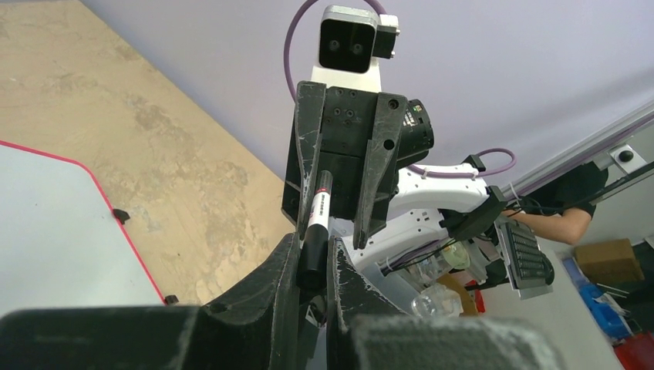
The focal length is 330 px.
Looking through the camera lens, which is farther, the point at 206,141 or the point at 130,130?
the point at 206,141

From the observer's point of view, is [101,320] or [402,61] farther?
[402,61]

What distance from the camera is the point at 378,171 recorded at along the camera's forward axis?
0.216 m

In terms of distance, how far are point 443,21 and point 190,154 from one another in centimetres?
58.0

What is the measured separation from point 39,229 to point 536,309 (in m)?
3.061

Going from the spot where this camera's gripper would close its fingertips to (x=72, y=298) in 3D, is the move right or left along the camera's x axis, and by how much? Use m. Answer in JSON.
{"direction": "left", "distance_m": 0.261}

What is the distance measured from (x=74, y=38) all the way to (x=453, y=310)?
3.855 feet

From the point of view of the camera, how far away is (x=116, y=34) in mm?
754

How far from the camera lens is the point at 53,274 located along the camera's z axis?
0.338 meters

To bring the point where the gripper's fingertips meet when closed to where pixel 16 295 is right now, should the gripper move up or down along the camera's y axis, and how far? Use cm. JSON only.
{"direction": "down", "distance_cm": 7.3}

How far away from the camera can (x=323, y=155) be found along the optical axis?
252 millimetres

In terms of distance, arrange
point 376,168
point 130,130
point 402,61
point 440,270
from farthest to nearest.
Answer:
point 440,270
point 402,61
point 130,130
point 376,168

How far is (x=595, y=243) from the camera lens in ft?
8.717

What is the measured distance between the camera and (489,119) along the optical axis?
0.719m

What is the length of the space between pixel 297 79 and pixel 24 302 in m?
0.616

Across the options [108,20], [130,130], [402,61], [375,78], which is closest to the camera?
[375,78]

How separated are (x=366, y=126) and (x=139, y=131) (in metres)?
0.567

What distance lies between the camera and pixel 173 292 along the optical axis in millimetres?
516

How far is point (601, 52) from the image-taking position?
24.27 inches

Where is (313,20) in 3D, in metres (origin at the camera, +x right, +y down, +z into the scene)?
(-0.039, -0.350, 0.689)

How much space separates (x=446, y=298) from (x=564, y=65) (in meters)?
0.701

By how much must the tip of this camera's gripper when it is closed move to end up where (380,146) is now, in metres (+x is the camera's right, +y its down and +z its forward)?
(0.041, -0.053, 0.077)

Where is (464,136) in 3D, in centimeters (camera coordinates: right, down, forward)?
(30.0, -11.7, 74.8)

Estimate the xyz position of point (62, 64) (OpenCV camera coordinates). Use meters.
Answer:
(-0.499, -0.229, 0.607)

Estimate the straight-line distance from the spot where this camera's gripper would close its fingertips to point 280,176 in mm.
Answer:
763

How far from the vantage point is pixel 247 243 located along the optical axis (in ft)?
2.226

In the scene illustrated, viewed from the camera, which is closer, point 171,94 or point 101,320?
point 101,320
